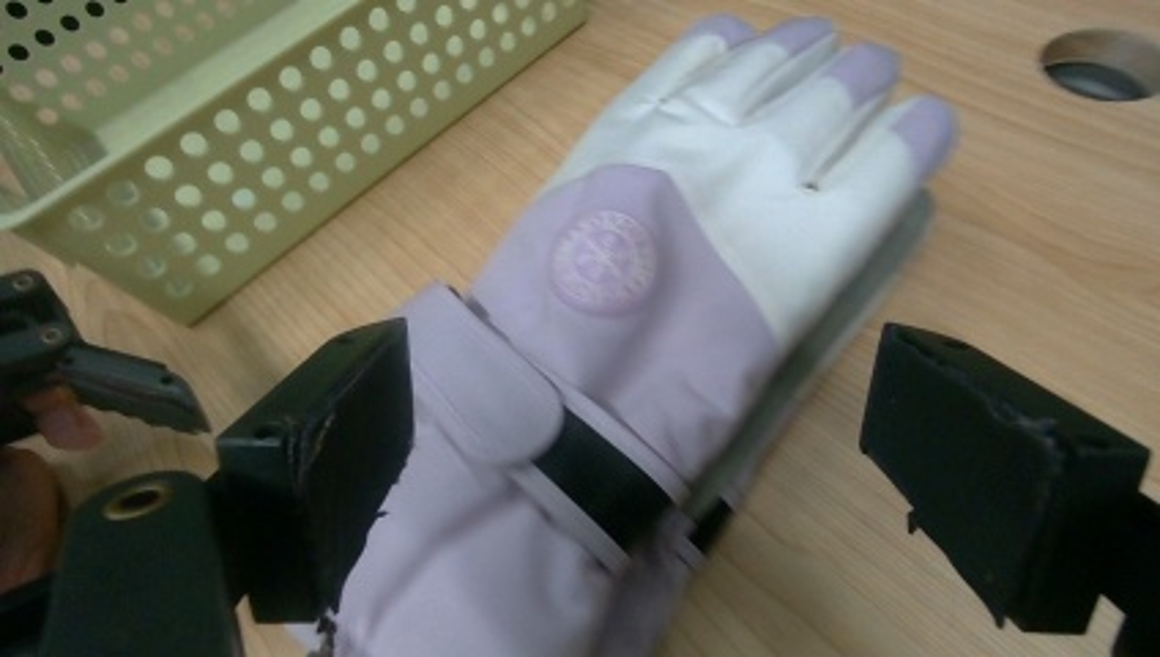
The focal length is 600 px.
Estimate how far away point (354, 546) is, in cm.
7.5
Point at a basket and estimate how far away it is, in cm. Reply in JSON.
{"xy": [206, 116], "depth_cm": 21.9}
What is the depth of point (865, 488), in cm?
18.8
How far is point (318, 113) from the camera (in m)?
0.252
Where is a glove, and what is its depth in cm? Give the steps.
Position in the image: (726, 195)
Endpoints: (489, 266), (732, 434)
Apparent size = √((732 − 489)² + (434 − 266)²) = 295 px
Actual size ≈ 8.5 cm
Distance = focal length × actual size ÷ apparent size = 600 × 8.5 ÷ 295 = 17.3 cm
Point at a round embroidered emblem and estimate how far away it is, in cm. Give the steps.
Position in the image: (605, 250)
Endpoints: (551, 262), (655, 262)
Apparent size = 655 − 551 = 104 px
Actual size ≈ 2.8 cm
Distance = focal length × actual size ÷ apparent size = 600 × 2.8 ÷ 104 = 16.2 cm
